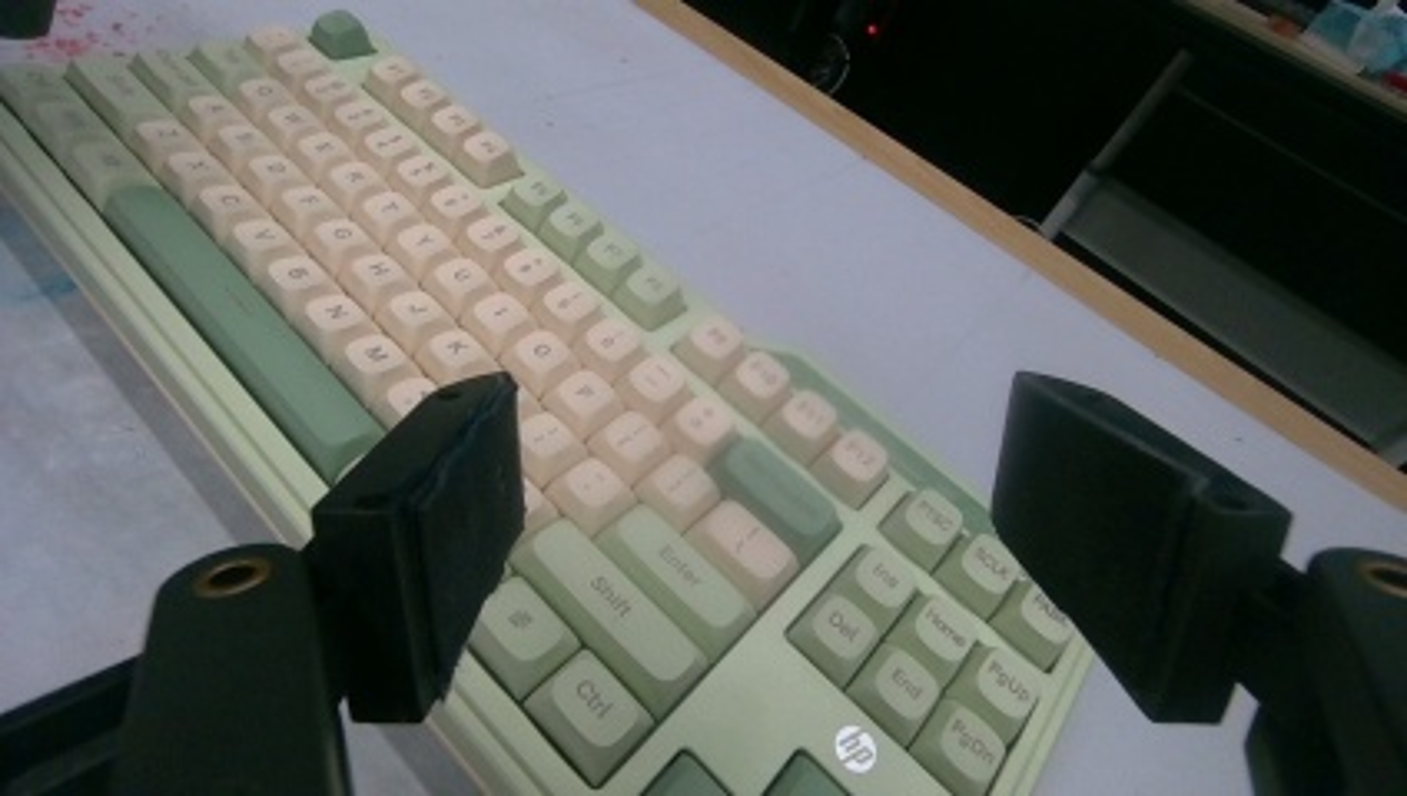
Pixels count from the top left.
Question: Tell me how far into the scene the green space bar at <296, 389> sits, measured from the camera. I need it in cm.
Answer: approximately 18.0 centimetres

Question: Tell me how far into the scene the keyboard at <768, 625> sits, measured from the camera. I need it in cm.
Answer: approximately 17.9 centimetres

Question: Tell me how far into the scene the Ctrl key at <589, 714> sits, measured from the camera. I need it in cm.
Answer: approximately 14.8 centimetres

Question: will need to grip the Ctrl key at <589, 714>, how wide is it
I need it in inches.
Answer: approximately 0.8 inches

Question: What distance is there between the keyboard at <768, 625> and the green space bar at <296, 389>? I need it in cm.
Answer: approximately 13.2 centimetres

